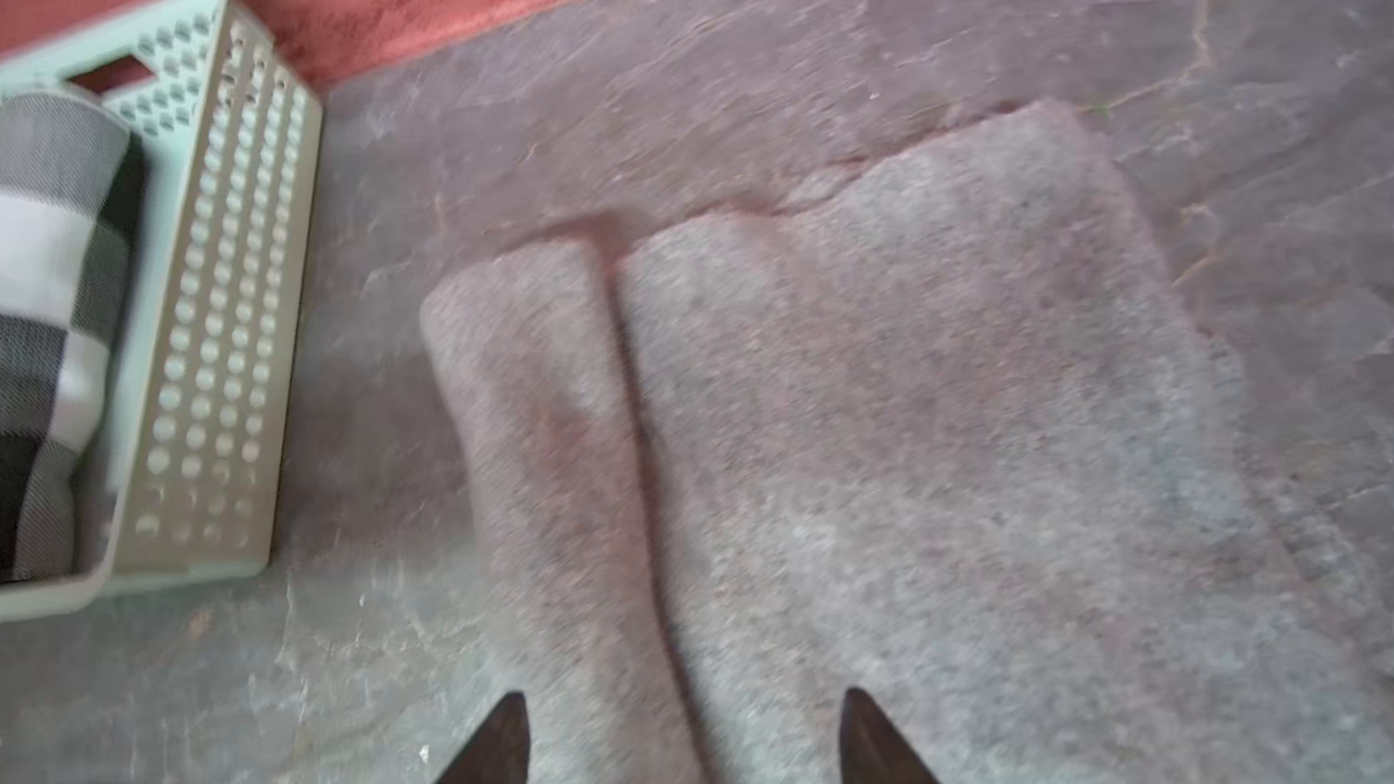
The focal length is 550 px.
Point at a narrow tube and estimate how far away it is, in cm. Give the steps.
Position in the image: (546, 443)
Endpoints: (496, 605), (655, 574)
Apparent size = sqrt((655 - 496)^2 + (605 - 574)^2) = 162 px
Actual size: about 6.2 cm
Distance from the camera = focal length * actual size / apparent size = 550 * 6.2 / 162 = 21.0 cm
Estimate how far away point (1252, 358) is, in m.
0.228
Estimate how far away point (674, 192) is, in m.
0.315
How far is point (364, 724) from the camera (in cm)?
27.4
